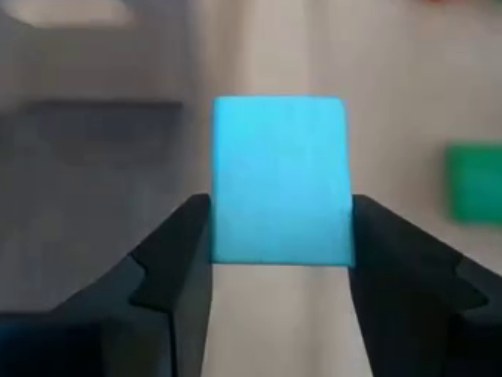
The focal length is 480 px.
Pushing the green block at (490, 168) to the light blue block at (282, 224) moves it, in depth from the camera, closer
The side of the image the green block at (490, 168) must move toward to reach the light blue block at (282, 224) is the left.
